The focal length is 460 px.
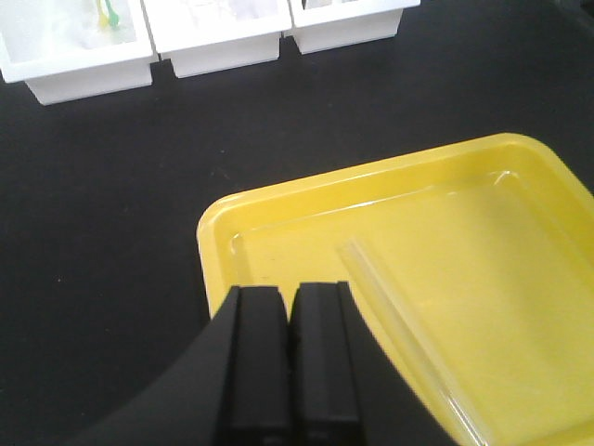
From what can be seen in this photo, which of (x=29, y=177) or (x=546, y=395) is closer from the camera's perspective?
(x=546, y=395)

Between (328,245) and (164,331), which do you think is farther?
(328,245)

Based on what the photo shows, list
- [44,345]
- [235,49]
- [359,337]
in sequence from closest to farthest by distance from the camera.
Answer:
[359,337], [44,345], [235,49]

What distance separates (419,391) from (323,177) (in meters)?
0.190

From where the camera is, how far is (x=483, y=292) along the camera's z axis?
1.231 ft

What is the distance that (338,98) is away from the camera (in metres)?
0.532

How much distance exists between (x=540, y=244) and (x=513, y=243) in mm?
22

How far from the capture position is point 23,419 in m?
0.329

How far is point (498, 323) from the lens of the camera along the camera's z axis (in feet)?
1.174

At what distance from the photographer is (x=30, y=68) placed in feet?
1.579

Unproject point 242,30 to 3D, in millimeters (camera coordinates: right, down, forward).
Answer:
(-50, -194, 513)

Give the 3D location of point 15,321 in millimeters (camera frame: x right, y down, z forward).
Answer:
(-222, 96, 376)

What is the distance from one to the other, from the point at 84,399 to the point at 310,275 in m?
0.194

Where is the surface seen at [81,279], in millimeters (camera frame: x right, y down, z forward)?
(-178, 65, 397)

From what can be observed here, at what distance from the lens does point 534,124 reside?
49.4 cm

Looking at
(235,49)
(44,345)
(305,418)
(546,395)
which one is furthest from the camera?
(235,49)

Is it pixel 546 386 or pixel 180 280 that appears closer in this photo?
pixel 546 386

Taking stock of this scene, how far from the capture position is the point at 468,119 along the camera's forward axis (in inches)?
19.76

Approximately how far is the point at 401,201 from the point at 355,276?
0.303 ft

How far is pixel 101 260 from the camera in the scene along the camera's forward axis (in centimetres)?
40.7

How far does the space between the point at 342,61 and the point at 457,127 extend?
0.550ft

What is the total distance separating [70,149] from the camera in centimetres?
49.5

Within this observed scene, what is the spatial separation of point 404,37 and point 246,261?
0.383 meters
